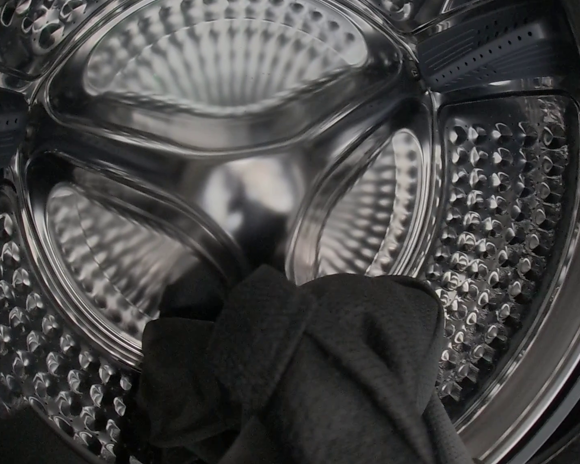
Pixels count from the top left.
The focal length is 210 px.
The estimated distance from the shiny perforated steel drum at (494, 196) to the spot at (322, 66) is 23 centimetres.
The estimated distance from the spot at (438, 259) to the spot at (131, 300) is 39 centimetres.
The estimated distance from the spot at (215, 292) to the spot at (170, 305) is 6 centimetres.
The estimated distance from the spot at (375, 53) to the spot at (135, 218) is 31 centimetres.
The range from the camera to the shiny perforated steel drum at (494, 196) is 17 centimetres.
The distance from the camera to the spot at (170, 305) is 21 centimetres.
The estimated depth of the spot at (322, 66) from the camera is 18 centimetres.
